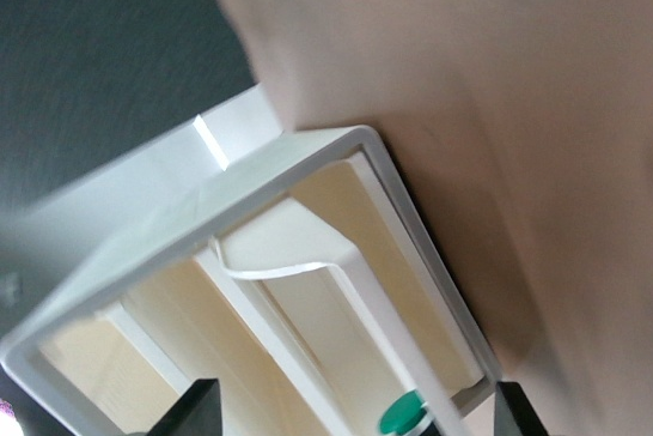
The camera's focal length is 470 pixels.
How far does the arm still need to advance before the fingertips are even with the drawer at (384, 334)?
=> 8 cm in the pointing direction.
